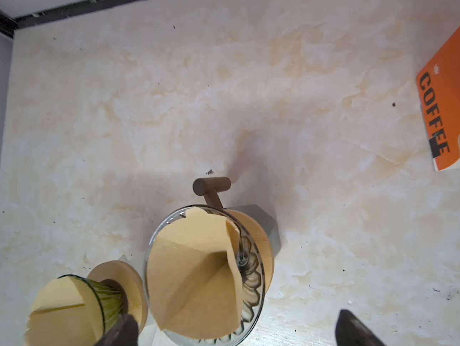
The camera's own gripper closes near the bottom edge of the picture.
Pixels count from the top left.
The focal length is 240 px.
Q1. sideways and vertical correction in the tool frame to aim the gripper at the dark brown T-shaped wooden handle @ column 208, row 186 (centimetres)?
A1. left 2.9 cm and down 3.7 cm

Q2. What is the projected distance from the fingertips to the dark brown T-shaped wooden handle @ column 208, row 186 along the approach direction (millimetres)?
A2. 191 mm

